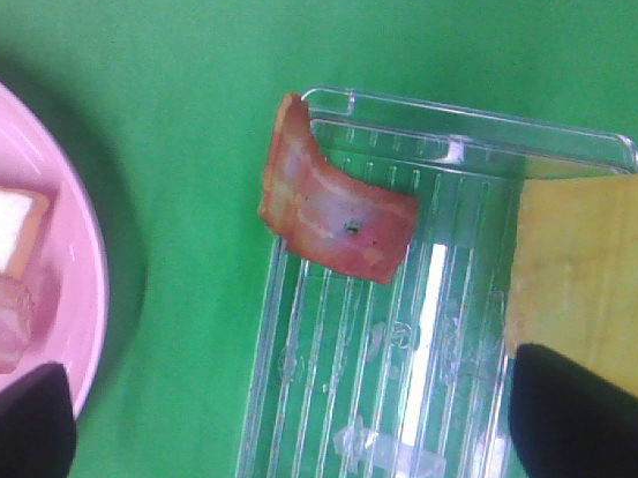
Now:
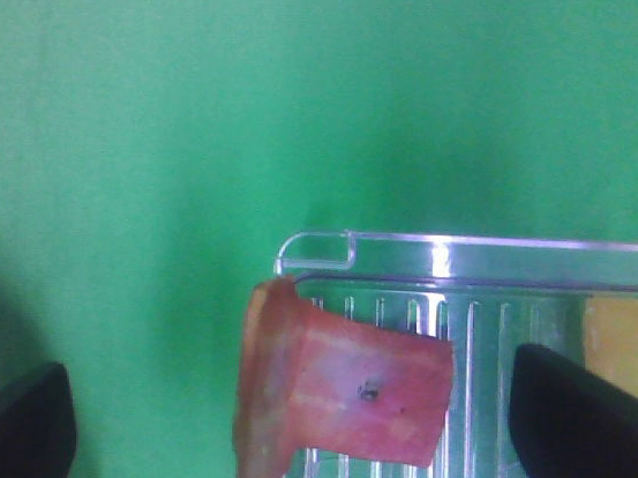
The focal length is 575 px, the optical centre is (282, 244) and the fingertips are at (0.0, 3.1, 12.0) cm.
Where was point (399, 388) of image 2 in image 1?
[374, 227]
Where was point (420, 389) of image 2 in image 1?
[389, 229]
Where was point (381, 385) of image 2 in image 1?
[361, 224]
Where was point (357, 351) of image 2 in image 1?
[346, 198]
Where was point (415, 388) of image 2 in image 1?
[386, 228]
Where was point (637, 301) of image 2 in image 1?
[563, 181]
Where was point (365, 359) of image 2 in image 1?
[352, 205]
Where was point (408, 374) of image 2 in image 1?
[382, 218]
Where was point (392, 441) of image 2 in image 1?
[364, 263]
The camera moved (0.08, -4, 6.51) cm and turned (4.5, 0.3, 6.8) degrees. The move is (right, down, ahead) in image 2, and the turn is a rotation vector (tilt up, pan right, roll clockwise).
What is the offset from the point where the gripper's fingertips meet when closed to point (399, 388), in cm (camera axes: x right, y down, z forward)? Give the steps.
Match in image 1: (374, 227)
Lens distortion: small
Corrected for the turn = (374, 227) rotated by (-4.5, -0.3, -6.8) degrees = (371, 261)
Parallax in y = 261 - 388 = -127 px
Pixels from centre = 261 - 244 = 17 px
Depth = (focal length * move down - pixels from centre * move ahead) / parallax = (575 * (-4) - 17 * 6.51) / (-127) = (-2300 - 110.67) / (-127) = -2410.67 / (-127) = 19.0 cm
Right of the camera = (x - centre x) * depth / focal length = (399 - 282) * 19.0 / 575 = 3.9 cm
Down from the camera = (y - centre y) * depth / focal length = (388 - 244) * 19.0 / 575 = 4.8 cm
Offset = (right, down, depth) - fingertips = (3.9, 4.8, 19.0) - (0.0, 3.1, 12.0) = (3.9, 1.7, 7.0) cm
Would the fingertips close on that exact spot? no
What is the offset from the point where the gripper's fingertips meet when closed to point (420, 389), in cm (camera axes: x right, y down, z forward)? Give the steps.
Match in image 1: (389, 229)
Lens distortion: small
Corrected for the turn = (389, 229) rotated by (-4.5, -0.3, -6.8) degrees = (386, 262)
Parallax in y = 262 - 389 = -127 px
Pixels from centre = 262 - 244 = 18 px
Depth = (focal length * move down - pixels from centre * move ahead) / parallax = (575 * (-4) - 18 * 6.51) / (-127) = (-2300 - 117.18) / (-127) = -2417.18 / (-127) = 19.0 cm
Right of the camera = (x - centre x) * depth / focal length = (420 - 282) * 19.0 / 575 = 4.6 cm
Down from the camera = (y - centre y) * depth / focal length = (389 - 244) * 19.0 / 575 = 4.8 cm
Offset = (right, down, depth) - fingertips = (4.6, 4.8, 19.0) - (0.0, 3.1, 12.0) = (4.6, 1.7, 7.0) cm
Would the fingertips close on that exact spot? no
